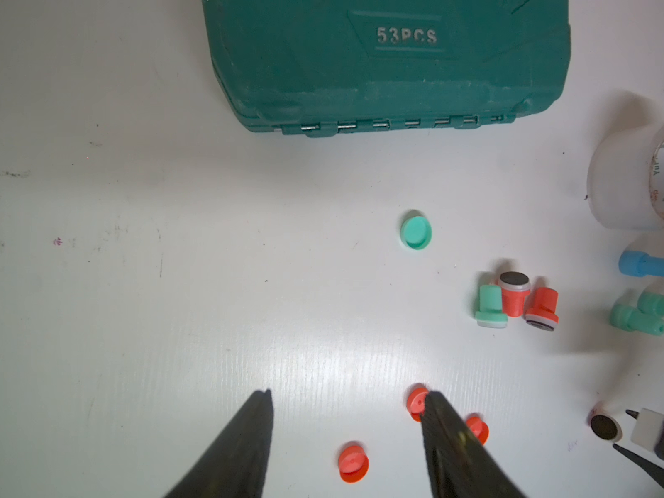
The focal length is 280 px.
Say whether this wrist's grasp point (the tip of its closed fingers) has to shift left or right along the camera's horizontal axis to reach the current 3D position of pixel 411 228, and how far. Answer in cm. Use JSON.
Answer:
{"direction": "right", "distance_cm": 6.1}

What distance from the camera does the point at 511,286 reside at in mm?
239

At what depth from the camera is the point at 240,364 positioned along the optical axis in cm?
21.5

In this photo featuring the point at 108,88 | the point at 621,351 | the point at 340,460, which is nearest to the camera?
the point at 108,88

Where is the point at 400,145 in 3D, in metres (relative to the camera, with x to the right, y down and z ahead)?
(0.057, -0.080, 0.225)

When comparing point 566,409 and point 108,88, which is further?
point 566,409

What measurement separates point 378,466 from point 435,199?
0.755 ft

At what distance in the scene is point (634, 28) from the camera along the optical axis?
10.50 inches

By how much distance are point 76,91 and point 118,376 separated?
0.565ft

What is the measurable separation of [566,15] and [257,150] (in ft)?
0.777

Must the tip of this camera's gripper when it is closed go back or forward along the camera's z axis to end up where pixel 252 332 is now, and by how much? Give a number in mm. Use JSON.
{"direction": "forward", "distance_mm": 119}

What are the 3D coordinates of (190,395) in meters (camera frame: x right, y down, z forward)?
(-0.102, 0.100, 0.209)

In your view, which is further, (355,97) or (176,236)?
(176,236)

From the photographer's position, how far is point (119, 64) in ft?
0.593

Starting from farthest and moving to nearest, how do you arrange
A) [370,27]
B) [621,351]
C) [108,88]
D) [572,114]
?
1. [621,351]
2. [572,114]
3. [108,88]
4. [370,27]

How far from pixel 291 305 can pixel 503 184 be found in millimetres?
217

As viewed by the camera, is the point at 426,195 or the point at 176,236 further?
the point at 426,195

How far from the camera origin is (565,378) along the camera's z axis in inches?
11.48

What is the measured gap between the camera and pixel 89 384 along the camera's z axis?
0.639 ft

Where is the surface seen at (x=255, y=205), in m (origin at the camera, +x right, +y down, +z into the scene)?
(-0.055, -0.030, 0.206)

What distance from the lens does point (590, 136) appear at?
267 mm

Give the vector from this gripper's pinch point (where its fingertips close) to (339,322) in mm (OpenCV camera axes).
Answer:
(1, 6, 133)

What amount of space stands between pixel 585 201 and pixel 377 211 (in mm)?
234

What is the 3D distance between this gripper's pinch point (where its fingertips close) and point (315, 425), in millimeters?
164

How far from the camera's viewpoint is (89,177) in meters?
0.184

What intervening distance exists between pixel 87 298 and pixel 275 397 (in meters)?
0.143

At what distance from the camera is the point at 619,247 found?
11.51 inches
